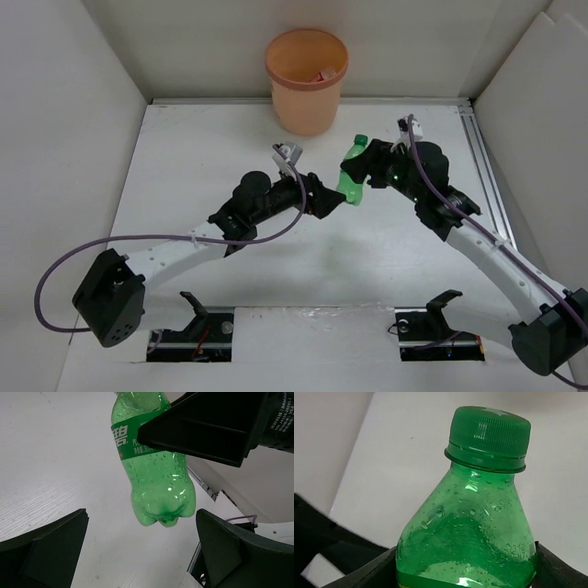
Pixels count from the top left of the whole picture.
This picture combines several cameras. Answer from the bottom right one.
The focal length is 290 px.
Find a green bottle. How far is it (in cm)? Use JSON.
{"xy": [462, 577], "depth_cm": 10.7}
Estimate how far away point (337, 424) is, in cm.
73.4
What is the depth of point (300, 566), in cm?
22.2
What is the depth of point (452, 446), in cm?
11.3
